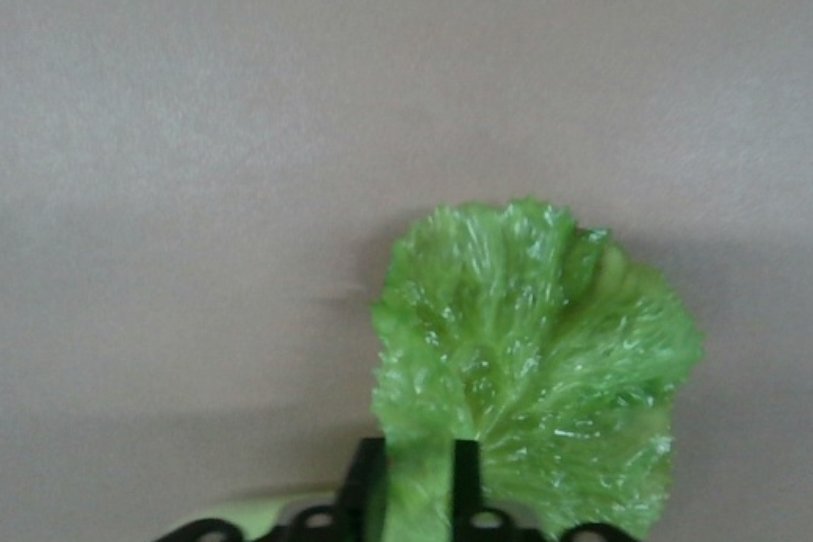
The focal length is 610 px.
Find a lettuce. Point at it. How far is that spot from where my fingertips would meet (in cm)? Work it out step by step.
Where the fingertips would meet: at (418, 497), depth: about 16.4 cm
Lettuce: at (533, 343), depth: about 18.3 cm
Ahead = object depth - fingertip depth = 18.3 - 16.4 = 1.9 cm
Right of the fingertips: about 3.4 cm
Down from the fingertips: about -4.0 cm
Distance = sqrt(ahead^2 + right^2 + down^2) = sqrt(1.9^2 + 3.4^2 + (-4.0)^2) = 5.6 cm
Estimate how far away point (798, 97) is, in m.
0.203
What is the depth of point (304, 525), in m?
0.117
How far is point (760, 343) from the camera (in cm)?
21.1
